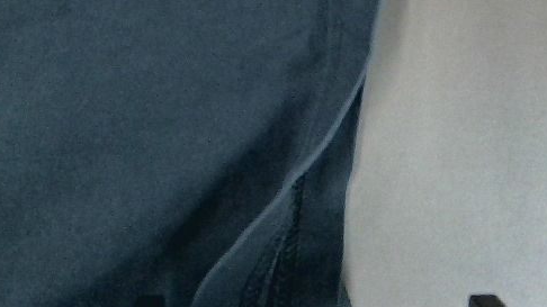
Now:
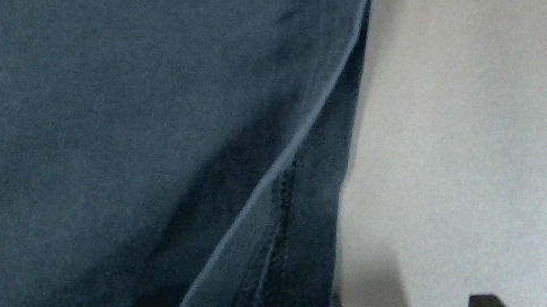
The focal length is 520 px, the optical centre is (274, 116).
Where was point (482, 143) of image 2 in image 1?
[474, 141]
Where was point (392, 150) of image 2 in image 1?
[392, 148]
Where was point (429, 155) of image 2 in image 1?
[426, 153]
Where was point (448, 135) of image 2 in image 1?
[443, 135]
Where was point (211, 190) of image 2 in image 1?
[229, 186]
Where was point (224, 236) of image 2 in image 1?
[242, 228]
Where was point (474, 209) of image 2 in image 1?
[467, 202]
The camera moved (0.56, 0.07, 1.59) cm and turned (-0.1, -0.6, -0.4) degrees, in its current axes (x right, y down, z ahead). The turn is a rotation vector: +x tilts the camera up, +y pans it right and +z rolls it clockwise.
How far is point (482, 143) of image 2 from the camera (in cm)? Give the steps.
In image 1: (474, 141)
Lens distortion: small
Corrected for the turn = (474, 141) rotated by (0.1, 0.6, 0.4) degrees = (480, 142)
Disparity in x = 480 - 482 = -2 px, too small to triangulate
Depth by eye ≈ 16.7 cm
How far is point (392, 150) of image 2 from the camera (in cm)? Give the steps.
In image 1: (392, 148)
Lens distortion: small
Corrected for the turn = (392, 148) rotated by (0.1, 0.6, 0.4) degrees = (398, 148)
Disparity in x = 398 - 392 = 6 px, too small to triangulate
Depth by eye ≈ 16.4 cm
